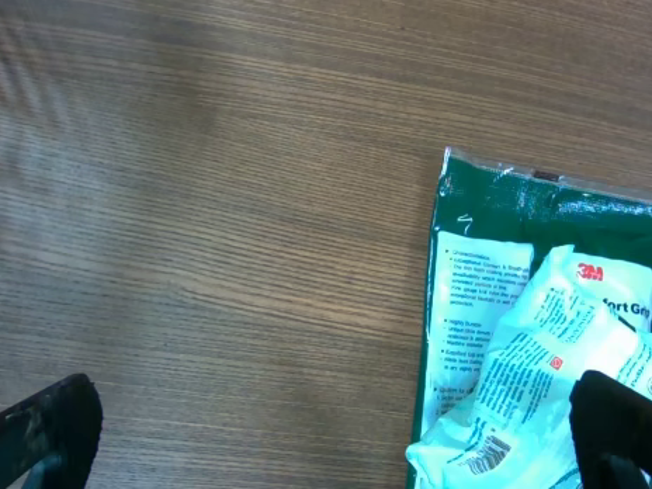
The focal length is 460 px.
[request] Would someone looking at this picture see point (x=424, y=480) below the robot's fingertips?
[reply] yes
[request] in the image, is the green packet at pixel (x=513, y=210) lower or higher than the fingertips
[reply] higher
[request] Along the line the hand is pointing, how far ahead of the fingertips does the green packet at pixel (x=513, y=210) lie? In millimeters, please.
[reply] 160 mm
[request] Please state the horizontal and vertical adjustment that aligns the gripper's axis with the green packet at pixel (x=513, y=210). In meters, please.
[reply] right by 0.096 m, then down by 0.024 m
